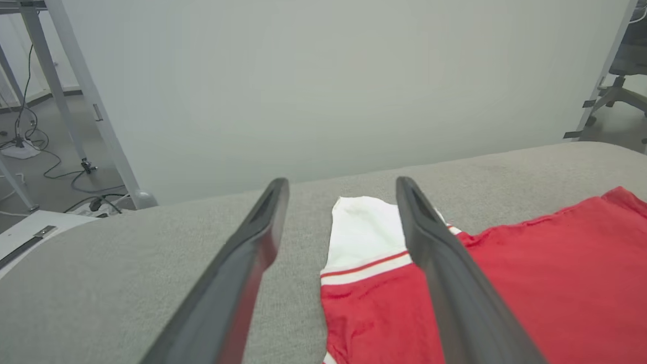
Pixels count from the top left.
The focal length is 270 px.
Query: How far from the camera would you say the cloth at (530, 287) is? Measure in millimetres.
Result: 235 mm.
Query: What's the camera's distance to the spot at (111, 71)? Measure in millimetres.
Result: 460 mm.
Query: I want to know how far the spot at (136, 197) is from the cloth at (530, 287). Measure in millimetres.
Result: 700 mm.
